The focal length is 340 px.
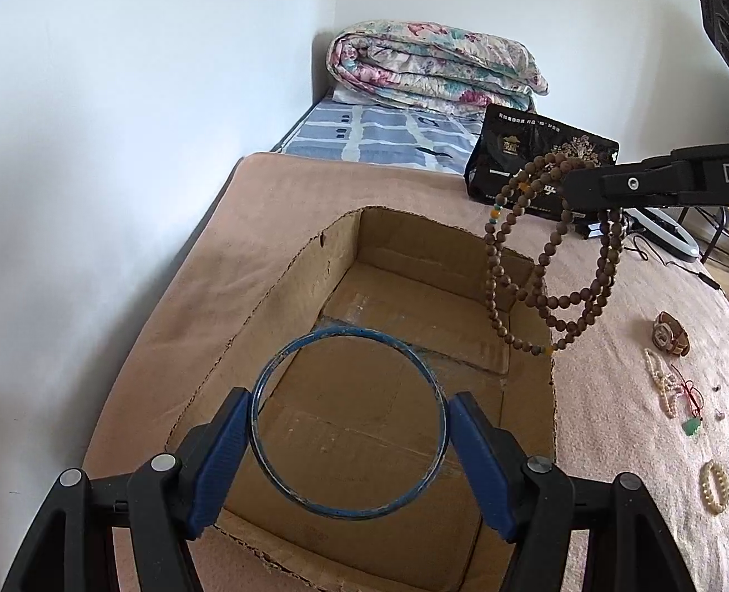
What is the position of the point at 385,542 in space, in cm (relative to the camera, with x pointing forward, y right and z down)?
(15.3, 1.3, 13.6)

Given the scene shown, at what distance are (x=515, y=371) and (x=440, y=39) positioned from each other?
103.8 cm

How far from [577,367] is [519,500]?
0.837 ft

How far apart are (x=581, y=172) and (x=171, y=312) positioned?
306 millimetres

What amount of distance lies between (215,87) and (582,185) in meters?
0.424

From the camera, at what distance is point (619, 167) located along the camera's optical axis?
10.9cm

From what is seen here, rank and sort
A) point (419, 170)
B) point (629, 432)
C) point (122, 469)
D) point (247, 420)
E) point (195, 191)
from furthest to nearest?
point (419, 170), point (195, 191), point (629, 432), point (122, 469), point (247, 420)

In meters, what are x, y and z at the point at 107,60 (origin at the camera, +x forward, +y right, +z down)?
(0.157, -0.192, -0.184)

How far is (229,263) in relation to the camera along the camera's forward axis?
0.319 metres

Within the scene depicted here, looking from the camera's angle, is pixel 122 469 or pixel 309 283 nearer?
pixel 122 469

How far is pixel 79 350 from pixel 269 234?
0.760 feet

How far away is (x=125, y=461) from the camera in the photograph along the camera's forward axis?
163 millimetres

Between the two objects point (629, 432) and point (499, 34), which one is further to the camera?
point (499, 34)

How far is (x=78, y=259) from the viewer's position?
183mm

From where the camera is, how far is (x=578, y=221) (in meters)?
0.463

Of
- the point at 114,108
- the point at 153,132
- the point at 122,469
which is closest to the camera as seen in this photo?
the point at 122,469

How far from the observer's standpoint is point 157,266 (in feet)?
0.969

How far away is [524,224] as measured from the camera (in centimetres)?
44.4

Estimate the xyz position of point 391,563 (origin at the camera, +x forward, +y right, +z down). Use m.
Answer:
(0.143, 0.017, 0.145)

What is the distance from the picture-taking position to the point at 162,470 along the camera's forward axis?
6.2 centimetres

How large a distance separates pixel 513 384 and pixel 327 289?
163 millimetres

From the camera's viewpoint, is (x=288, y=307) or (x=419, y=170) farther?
(x=419, y=170)

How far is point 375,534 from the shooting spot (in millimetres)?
156
